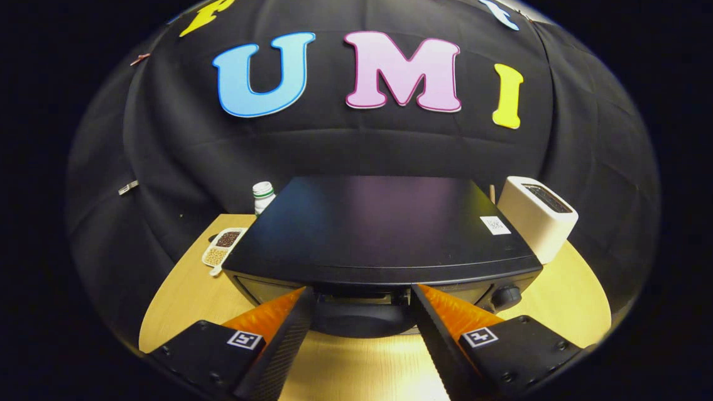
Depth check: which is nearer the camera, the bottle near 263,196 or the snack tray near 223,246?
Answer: The bottle.
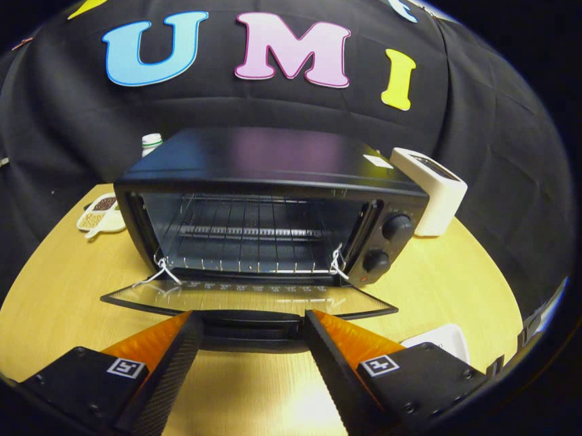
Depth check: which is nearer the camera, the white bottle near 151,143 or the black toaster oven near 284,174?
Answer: The black toaster oven.
